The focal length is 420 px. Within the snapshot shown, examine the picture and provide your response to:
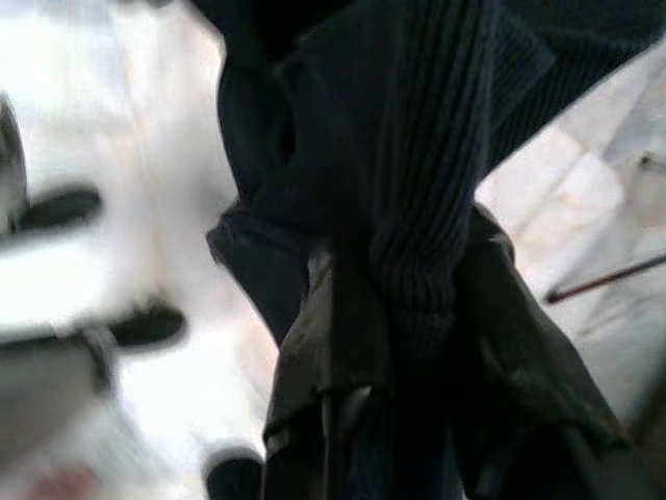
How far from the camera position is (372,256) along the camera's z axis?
0.068 m

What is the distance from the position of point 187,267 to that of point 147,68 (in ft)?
1.098

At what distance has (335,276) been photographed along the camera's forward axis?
0.211ft

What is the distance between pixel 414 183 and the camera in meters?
0.061

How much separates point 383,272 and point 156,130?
28.52 inches

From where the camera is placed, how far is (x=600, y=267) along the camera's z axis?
94.6 centimetres

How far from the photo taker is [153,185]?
693 millimetres

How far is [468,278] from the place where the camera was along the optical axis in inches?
2.56

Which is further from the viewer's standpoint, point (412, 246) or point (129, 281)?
point (129, 281)

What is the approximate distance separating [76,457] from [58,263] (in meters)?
0.309

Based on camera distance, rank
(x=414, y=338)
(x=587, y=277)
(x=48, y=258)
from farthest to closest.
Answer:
(x=587, y=277)
(x=48, y=258)
(x=414, y=338)

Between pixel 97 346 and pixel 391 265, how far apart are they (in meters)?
0.389

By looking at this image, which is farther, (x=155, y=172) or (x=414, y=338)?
(x=155, y=172)

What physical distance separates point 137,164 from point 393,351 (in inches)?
28.34

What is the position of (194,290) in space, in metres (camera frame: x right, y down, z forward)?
(-0.234, 0.076, 0.708)

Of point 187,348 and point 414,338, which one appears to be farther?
point 187,348

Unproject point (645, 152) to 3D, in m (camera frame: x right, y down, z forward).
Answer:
(0.722, -0.213, 0.976)

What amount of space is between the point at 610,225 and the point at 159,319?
960mm

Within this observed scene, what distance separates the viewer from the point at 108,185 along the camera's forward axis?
2.219 feet

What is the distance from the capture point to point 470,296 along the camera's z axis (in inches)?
2.48

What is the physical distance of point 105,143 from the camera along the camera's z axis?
677mm

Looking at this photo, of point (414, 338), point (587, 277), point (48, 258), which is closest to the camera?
point (414, 338)

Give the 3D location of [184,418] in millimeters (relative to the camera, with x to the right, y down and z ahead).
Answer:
(-250, 291, 709)
